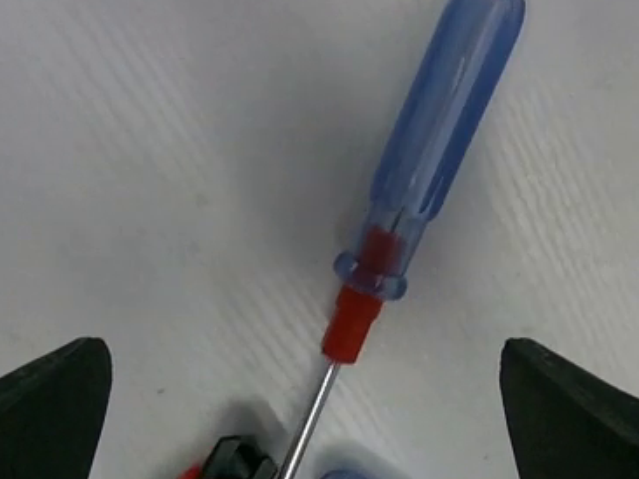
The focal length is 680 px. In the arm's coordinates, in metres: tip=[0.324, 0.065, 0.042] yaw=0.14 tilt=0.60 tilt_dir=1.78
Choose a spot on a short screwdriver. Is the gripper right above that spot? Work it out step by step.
Short screwdriver: pixel (477, 30)
Going straight down, the gripper lands at: (316, 291)
Error right in the image: about 0.040 m
Error up in the image: about 0.067 m
Image right, in the arm's axes = (cos(yaw), sin(yaw)) = (cos(0.14), sin(0.14)) = (0.990, 0.140)
Image up, in the arm's axes = (-sin(yaw), cos(yaw)) = (-0.140, 0.990)
Move = error right * image right + error up * image up = 0.040 * (0.990, 0.140) + 0.067 * (-0.140, 0.990) = (0.030, 0.072) m
Target = tip + move = (0.324, 0.065) + (0.030, 0.072) = (0.354, 0.137) m
Distance to move = sqrt(0.030^2 + 0.072^2) = 0.078 m
Lined up (within 0.02 m)? 0.078 >= 0.02, so no
